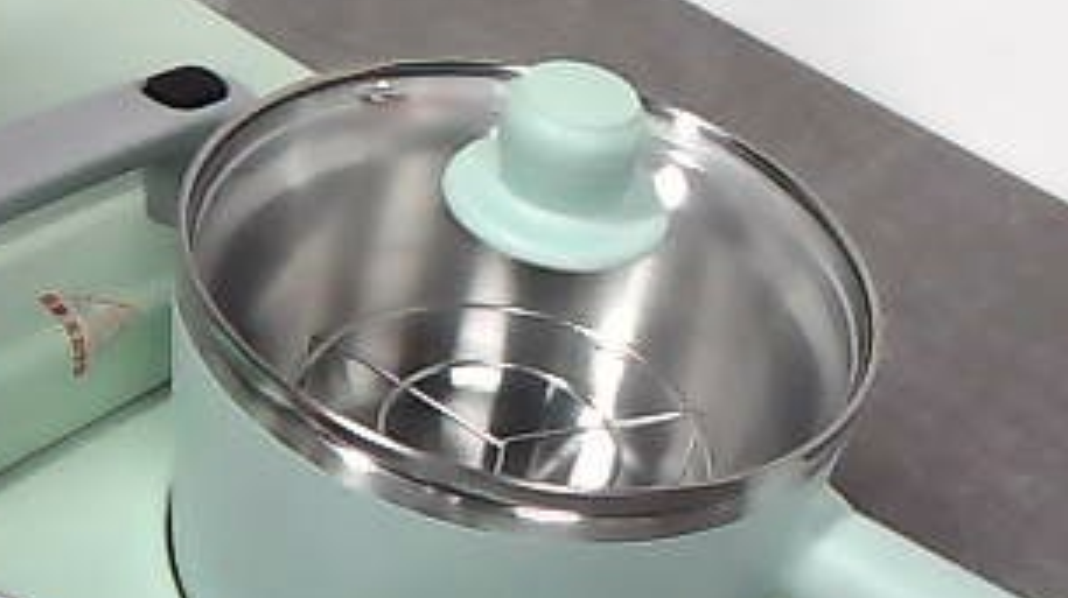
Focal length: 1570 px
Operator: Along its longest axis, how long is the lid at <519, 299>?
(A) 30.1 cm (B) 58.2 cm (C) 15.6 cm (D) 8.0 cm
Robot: C
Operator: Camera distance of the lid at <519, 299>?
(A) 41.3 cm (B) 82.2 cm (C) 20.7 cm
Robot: A
